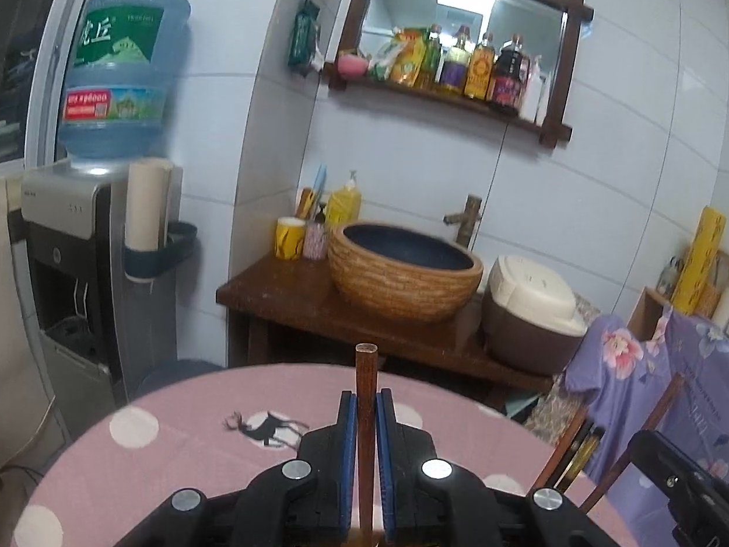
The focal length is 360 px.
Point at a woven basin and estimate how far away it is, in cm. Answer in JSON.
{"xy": [396, 272], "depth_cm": 71.3}
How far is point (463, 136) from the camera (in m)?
0.96
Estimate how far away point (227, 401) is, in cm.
46.9
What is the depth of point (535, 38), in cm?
77.8
